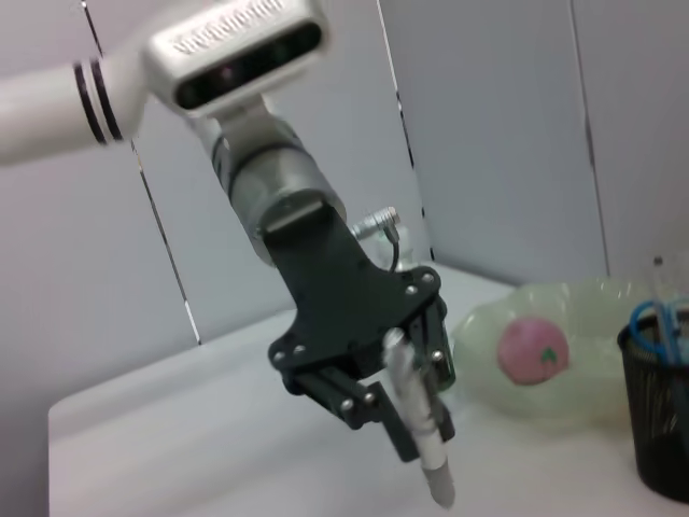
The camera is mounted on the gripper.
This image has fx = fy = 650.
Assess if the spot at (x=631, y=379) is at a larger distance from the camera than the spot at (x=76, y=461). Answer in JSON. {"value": false}
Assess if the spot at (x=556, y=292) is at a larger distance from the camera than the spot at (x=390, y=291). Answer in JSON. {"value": true}
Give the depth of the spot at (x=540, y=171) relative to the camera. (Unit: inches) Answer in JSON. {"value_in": 30.0}
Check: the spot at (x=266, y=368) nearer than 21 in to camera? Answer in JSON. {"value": false}
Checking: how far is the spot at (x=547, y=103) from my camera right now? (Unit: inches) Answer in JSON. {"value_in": 28.0}
